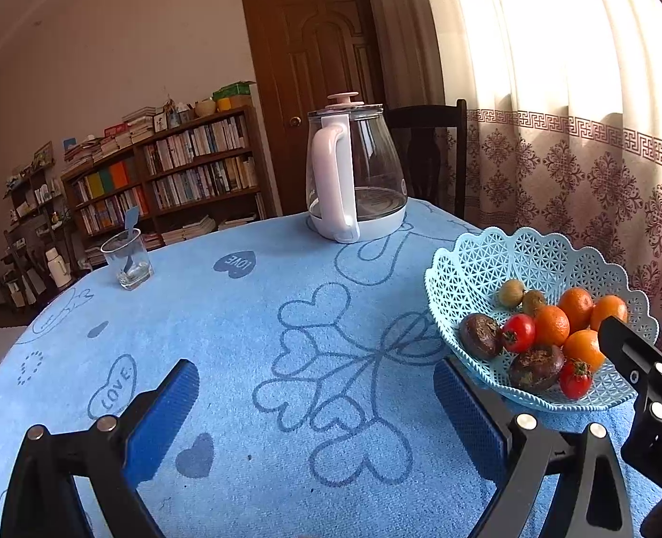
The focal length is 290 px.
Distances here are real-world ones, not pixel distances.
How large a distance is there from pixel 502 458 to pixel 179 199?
2.088 metres

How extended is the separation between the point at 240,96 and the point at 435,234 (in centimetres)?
164.2

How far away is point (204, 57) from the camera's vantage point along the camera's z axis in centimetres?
143.9

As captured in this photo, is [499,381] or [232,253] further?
[232,253]

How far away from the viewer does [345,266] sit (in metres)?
0.346

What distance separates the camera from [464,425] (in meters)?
0.078

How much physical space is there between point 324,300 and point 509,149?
101.7cm

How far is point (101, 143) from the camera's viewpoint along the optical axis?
145.1 cm

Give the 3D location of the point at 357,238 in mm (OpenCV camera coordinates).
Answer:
(37, -42, 400)

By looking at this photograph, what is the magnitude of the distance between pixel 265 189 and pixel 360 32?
4.261 feet

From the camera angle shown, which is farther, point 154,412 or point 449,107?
point 449,107

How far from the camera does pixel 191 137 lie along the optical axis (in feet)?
5.230

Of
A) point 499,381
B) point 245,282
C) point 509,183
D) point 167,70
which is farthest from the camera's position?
point 167,70

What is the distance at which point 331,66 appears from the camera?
5.291ft

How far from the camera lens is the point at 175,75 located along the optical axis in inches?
56.94

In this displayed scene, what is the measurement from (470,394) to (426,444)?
10.0 cm

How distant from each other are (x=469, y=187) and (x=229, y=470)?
122.9cm

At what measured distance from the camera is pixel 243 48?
147.5 centimetres

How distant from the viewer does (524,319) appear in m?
0.179

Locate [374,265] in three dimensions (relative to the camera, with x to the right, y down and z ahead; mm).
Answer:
(51, -4, 337)

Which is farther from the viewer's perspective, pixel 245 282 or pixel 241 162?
pixel 241 162

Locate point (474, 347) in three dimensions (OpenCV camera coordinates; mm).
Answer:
(104, 55, 189)

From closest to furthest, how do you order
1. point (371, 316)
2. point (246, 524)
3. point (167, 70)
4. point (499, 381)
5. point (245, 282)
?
point (246, 524) < point (499, 381) < point (371, 316) < point (245, 282) < point (167, 70)
